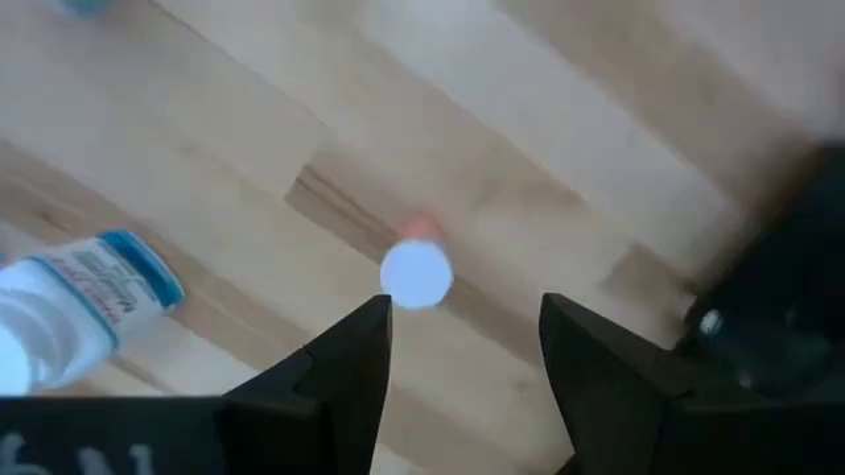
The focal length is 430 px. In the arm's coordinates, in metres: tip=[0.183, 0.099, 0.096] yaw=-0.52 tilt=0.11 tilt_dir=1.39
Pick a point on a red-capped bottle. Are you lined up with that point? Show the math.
Red-capped bottle: at (416, 275)
Where the gripper would land: (458, 221)
Gap right in the image ≈ -0.017 m
Gap up in the image ≈ -0.008 m
Image right, in the arm's axes = (cos(yaw), sin(yaw)) = (cos(-0.52), sin(-0.52)) = (0.868, -0.497)
Image up, in the arm's axes = (-sin(yaw), cos(yaw)) = (0.497, 0.868)
Move = gap right × image right + gap up × image up = -0.017 × (0.868, -0.497) + (-0.008) × (0.497, 0.868) = (-0.019, 0.002) m
New position = tip + move = (0.183, 0.099) + (-0.019, 0.002) = (0.164, 0.101) m
Length of the move = √((-0.019)² + 0.002²) = 0.019 m
Lined up (within 0.02 m)? 0.019 < 0.02, so yes
